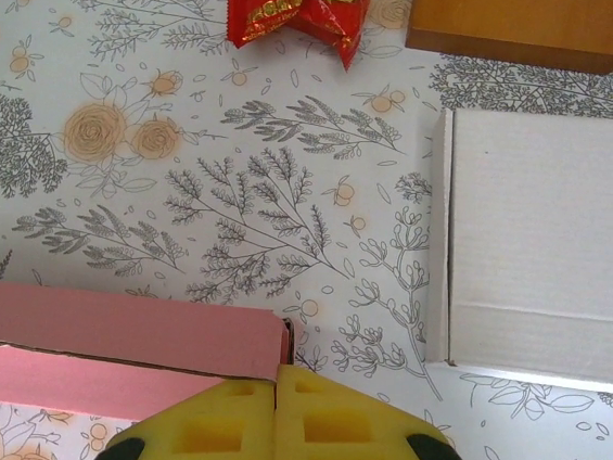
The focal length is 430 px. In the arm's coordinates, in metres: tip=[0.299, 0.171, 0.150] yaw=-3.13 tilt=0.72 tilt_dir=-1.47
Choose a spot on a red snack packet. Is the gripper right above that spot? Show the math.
Red snack packet: pixel (298, 7)
Where the gripper would land: (294, 366)
Offset right in the picture: about 0.011 m
Offset up in the picture: about 0.191 m
Picture right, in the arm's axes = (cos(yaw), sin(yaw)) = (cos(-3.13), sin(-3.13)) = (-1.000, -0.012)
Picture up, in the arm's axes = (-sin(yaw), cos(yaw)) = (0.012, -1.000)
Move = offset right * picture right + offset up * picture up = 0.011 * (-1.000, -0.012) + 0.191 * (0.012, -1.000) = (-0.009, -0.191) m
Goal = tip + move = (0.299, 0.171) + (-0.009, -0.191) = (0.290, -0.020) m
Distance to move = sqrt((-0.009)^2 + (-0.191)^2) = 0.191 m
Lined up (within 0.02 m)? 0.191 >= 0.02, so no
